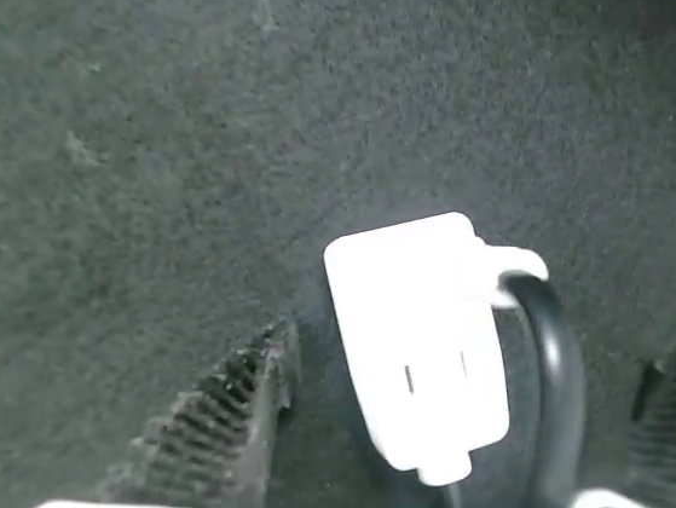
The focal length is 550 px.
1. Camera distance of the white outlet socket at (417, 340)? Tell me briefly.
Measured from the camera, the white outlet socket at (417, 340) is 12.9 centimetres away.
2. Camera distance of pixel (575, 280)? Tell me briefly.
Measured from the camera, pixel (575, 280) is 14.8 centimetres away.
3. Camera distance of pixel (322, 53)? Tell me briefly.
Measured from the camera, pixel (322, 53) is 13.9 centimetres away.
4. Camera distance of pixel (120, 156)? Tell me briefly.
Measured from the camera, pixel (120, 156) is 12.9 centimetres away.
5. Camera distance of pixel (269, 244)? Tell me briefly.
Measured from the camera, pixel (269, 244) is 13.4 centimetres away.
